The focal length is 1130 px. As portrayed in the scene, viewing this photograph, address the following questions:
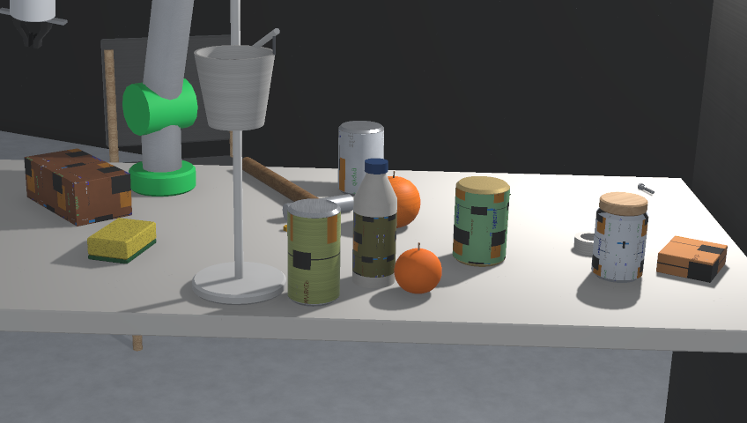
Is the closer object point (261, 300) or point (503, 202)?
point (261, 300)

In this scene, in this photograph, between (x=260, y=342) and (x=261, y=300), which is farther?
(x=260, y=342)

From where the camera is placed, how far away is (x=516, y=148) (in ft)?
14.748

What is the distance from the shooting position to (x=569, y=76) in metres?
4.319

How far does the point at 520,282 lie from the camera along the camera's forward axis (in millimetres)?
1497

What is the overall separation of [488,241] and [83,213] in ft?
1.968

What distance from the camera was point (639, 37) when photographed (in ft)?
13.652

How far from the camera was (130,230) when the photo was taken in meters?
1.562

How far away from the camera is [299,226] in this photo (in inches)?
54.01

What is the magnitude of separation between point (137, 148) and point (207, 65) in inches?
165.95

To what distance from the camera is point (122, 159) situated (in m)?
5.243

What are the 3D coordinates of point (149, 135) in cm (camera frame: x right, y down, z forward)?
(-35.7, -12.1, 180.3)

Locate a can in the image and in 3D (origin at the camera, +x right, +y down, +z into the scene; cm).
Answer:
(481, 220), at (14.5, 1.2, 152.3)

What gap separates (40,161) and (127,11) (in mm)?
3552

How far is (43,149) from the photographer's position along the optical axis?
5.385 m

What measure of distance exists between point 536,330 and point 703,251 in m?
0.321

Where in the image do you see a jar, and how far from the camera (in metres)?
[620,237], 1.478 metres

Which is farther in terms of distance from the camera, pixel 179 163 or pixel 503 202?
pixel 179 163

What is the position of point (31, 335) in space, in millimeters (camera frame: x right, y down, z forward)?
(-1031, 373, 3407)
